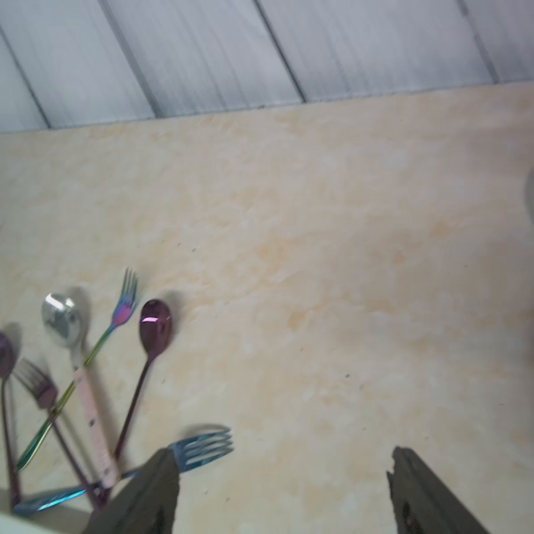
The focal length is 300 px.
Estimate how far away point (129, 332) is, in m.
0.316
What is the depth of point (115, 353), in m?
0.310
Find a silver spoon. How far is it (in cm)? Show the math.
Location: (60, 314)
Endpoints: (53, 293), (116, 483)
Span in the image = √((116 - 53)² + (483 - 293)²) = 200 px
Real span ≈ 20.1 cm
Distance = focal length × real span / span in the image = 300 × 20.1 / 200 = 30.1 cm
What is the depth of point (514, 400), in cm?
22.0
